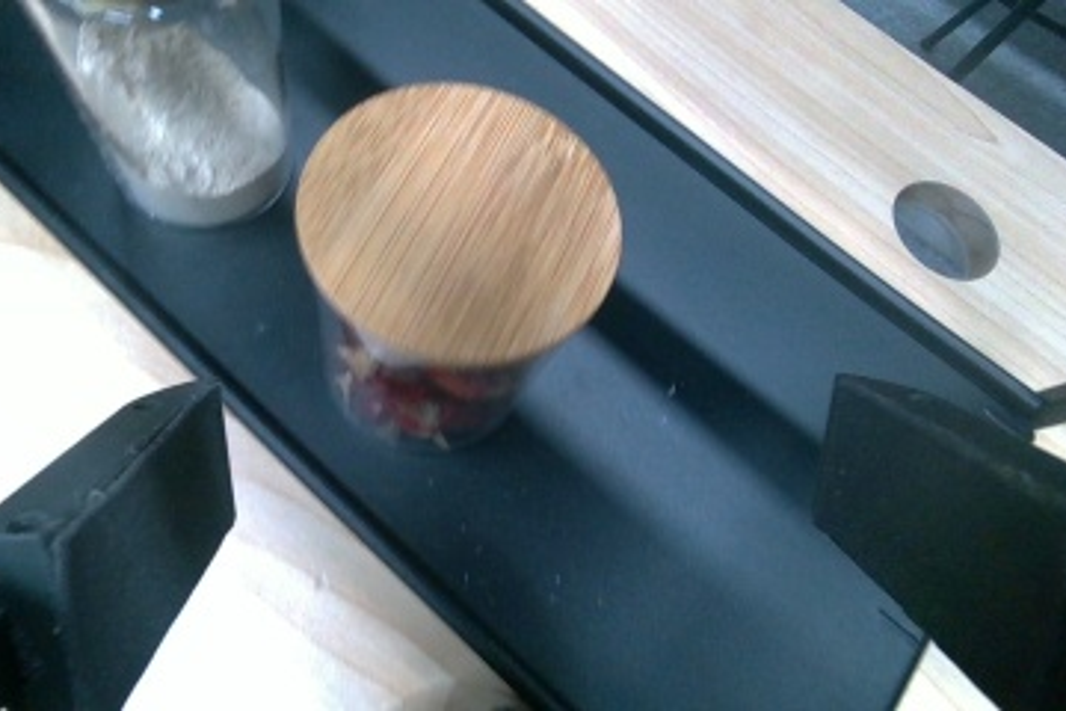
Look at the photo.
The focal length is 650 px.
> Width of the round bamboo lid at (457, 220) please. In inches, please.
2.6 in
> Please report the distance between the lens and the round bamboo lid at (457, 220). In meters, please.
0.133 m
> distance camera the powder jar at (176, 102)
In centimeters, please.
16.6 cm
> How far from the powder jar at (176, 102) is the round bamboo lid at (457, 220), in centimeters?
8.9 cm
